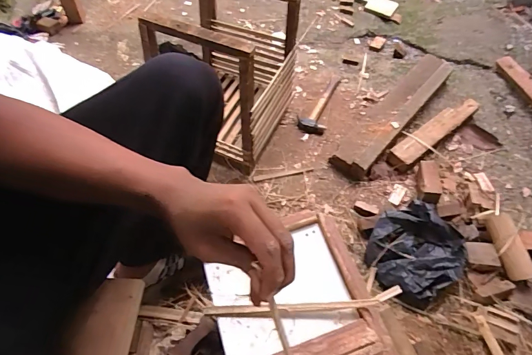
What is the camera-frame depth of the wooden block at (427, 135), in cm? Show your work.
Edges: (391, 165), (474, 101)
Physical size parallel to the image plane ≈ 29.6 cm
Apparent size = sqrt((474 - 391)^2 + (165 - 101)^2) = 105 px
Focal length ≈ 370 px
Distance from the camera = focal length * physical size / apparent size = 370 * 29.6 / 105 = 104.3 cm
